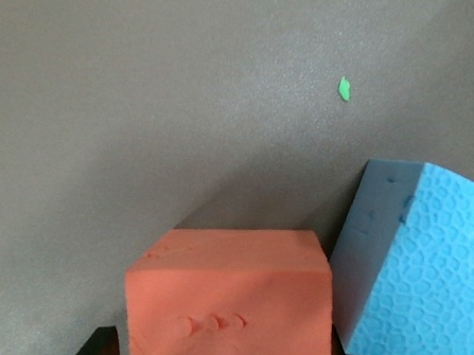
Question: Need the left-right offset of the light blue block seen at column 462, row 281 wrt the fingertips. Give it in inches.
Answer: Right 2.8 in.

Question: From the gripper's perspective, how far above or below its aim is the orange block seen at column 229, row 307 in inches?
Answer: Up 1.1 in.

